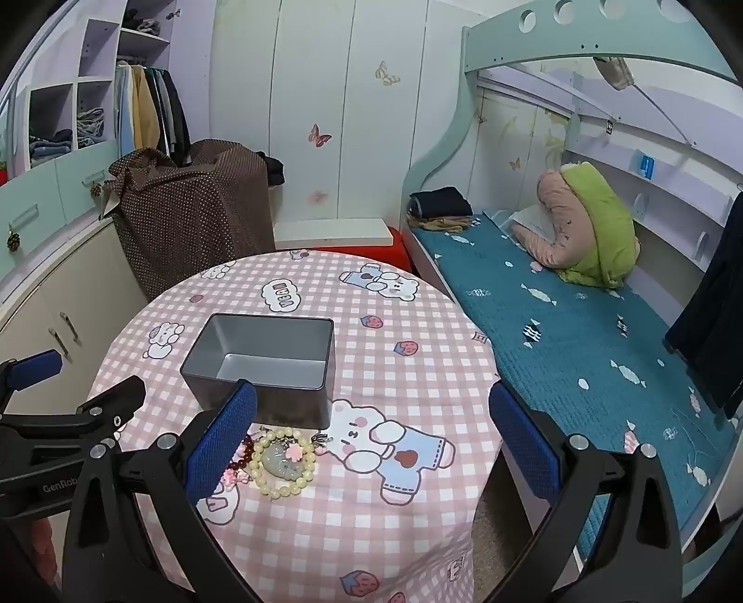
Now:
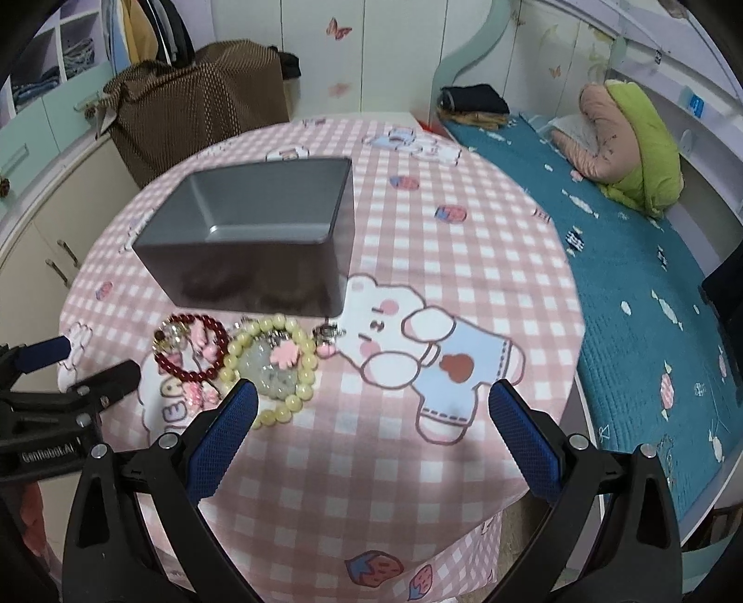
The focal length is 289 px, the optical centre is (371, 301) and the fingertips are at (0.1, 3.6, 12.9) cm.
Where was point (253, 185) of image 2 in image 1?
[261, 331]
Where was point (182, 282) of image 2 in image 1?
[209, 397]
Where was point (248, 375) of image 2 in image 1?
[269, 466]
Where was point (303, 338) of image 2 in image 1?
[305, 443]
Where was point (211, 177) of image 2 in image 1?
[229, 320]
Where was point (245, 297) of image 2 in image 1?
[261, 413]
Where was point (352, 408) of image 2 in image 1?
[339, 485]
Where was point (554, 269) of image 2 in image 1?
[484, 382]
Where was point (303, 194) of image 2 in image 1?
[299, 340]
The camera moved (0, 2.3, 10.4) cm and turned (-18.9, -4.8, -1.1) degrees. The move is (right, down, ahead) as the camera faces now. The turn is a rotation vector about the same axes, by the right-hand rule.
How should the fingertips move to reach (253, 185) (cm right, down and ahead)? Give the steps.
In image 1: (261, 331)
Lens distortion: too large to triangulate
Estimated depth ~ 20.7 cm
Right of the camera ~ -9.6 cm
Down from the camera ~ -9.4 cm
Offset = (right, down, depth) - fingertips = (-9.6, -9.4, 20.7) - (0.1, 3.6, 12.9) = (-9.7, -13.0, 7.8) cm
Between the fingers? no
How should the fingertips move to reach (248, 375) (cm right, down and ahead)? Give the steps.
In image 1: (269, 466)
Lens distortion: too large to triangulate
Estimated depth ~ 16.2 cm
Right of the camera ~ -7.6 cm
Down from the camera ~ 4.6 cm
Offset = (right, down, depth) - fingertips = (-7.6, 4.6, 16.2) - (0.1, 3.6, 12.9) = (-7.7, 1.0, 3.3) cm
Between the fingers? no
